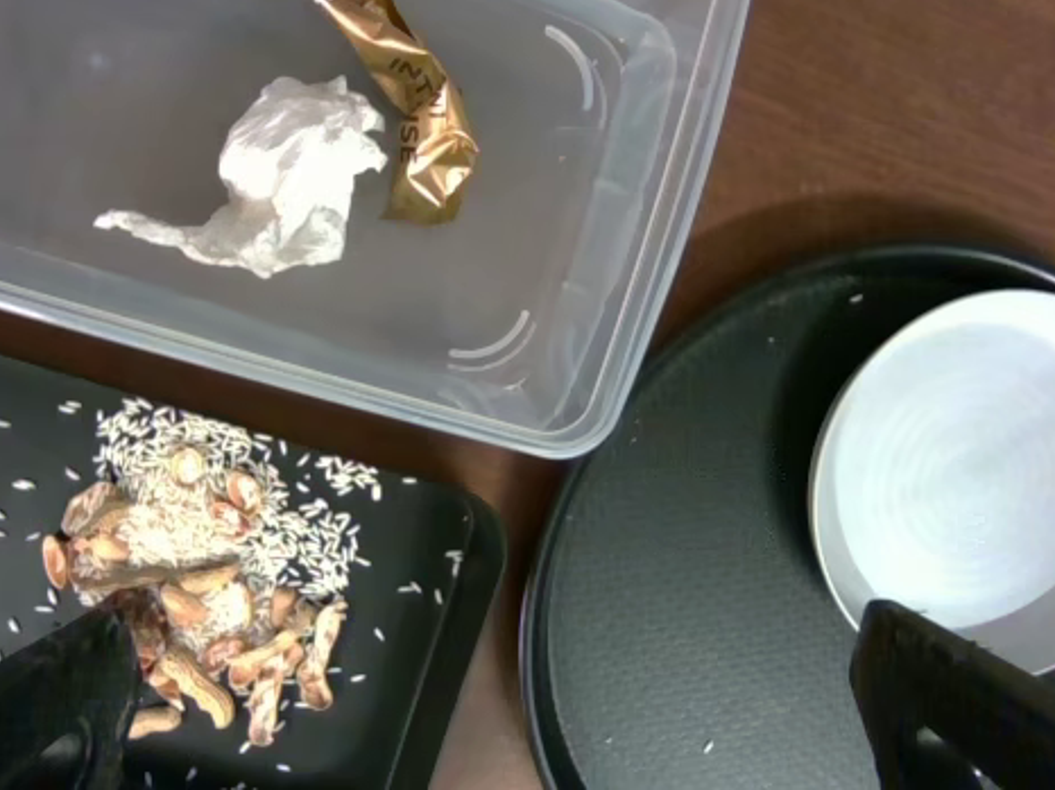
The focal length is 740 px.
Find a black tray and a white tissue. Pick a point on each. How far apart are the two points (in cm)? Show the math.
Black tray: pixel (689, 634), depth ≈ 35.1 cm
White tissue: pixel (297, 155), depth ≈ 26.1 cm
Offset across the image ≈ 25.9 cm
Depth offset = 35.1 - 26.1 = 9.0 cm
Distance = √(offset across the image² + depth offset²) = √(25.9² + 9.0²) = 27.4 cm
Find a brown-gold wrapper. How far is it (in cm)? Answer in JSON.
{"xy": [438, 141], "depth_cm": 28.5}
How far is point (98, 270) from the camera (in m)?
0.305
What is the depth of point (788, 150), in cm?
34.0
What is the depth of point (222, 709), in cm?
32.0
